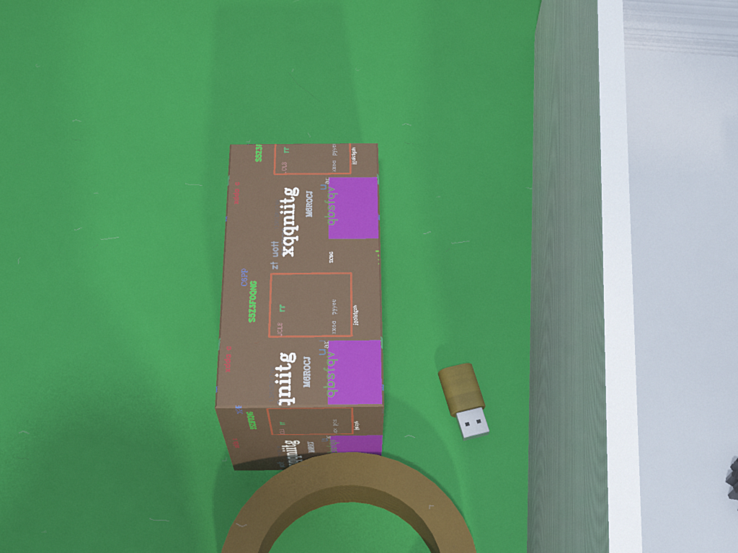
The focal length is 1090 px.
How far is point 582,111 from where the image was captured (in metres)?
0.401

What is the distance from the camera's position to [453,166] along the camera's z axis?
55.7 centimetres

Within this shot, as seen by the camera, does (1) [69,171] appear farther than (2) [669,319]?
Yes

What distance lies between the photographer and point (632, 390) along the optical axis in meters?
0.315

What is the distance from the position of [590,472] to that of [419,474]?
13.5cm

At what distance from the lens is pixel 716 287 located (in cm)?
52.1

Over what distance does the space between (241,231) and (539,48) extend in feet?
0.690

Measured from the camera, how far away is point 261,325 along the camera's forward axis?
430 mm

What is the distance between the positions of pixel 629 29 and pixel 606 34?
0.693ft

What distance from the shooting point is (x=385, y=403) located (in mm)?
495

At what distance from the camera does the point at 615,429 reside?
1.014ft

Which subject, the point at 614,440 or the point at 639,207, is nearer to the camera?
the point at 614,440

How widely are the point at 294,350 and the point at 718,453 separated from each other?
0.649ft

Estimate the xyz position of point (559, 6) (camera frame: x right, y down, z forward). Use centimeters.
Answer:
(8.7, -12.3, 49.6)

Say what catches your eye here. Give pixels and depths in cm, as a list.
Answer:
- box (300, 304): 43.4 cm

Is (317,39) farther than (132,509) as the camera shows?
Yes

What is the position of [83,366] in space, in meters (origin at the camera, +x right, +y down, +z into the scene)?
(-0.132, 0.041, 0.502)

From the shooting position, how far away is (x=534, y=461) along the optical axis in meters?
0.461
